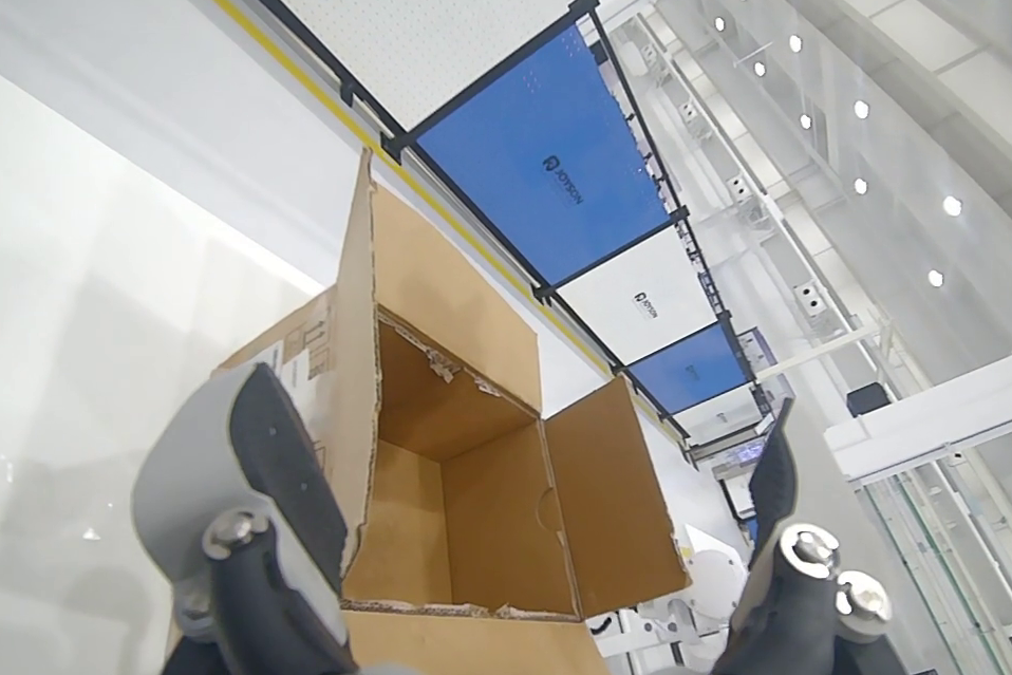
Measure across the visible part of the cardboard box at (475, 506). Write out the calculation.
Physical span ≈ 38.7 cm
Endpoints: (273, 327), (598, 614)
Apparent span = √((598 − 273)² + (614 − 327)²) = 434 px
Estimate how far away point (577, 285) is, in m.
3.754
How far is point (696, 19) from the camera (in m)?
6.765
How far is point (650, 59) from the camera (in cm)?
653.7
